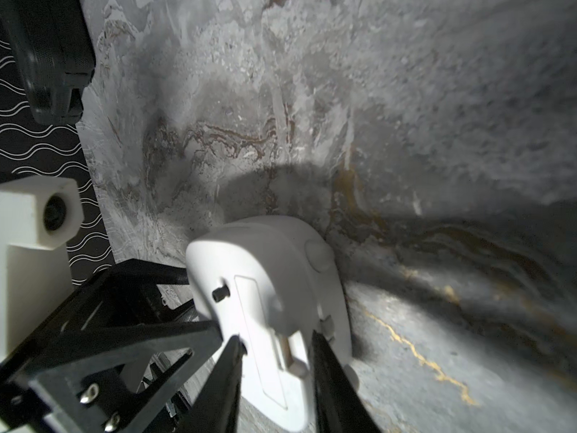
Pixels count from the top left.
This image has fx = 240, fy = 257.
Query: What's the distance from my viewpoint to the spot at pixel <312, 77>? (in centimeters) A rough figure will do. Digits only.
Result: 10
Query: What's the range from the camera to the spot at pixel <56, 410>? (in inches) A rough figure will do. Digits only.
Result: 4
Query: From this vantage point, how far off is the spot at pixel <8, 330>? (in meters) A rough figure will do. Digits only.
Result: 0.12
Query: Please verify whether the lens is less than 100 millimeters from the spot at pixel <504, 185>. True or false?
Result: true
